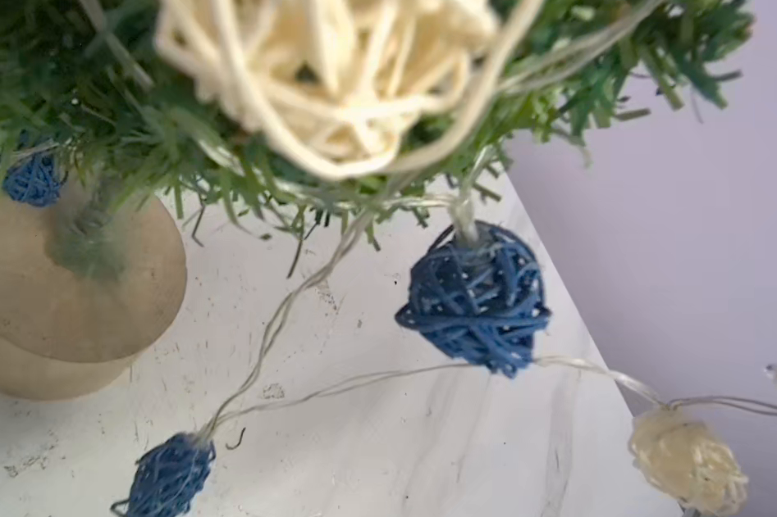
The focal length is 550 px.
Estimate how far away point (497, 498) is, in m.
0.411
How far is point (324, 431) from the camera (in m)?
0.338
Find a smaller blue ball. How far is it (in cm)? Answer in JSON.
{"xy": [172, 469], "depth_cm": 18.9}
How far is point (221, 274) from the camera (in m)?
0.336
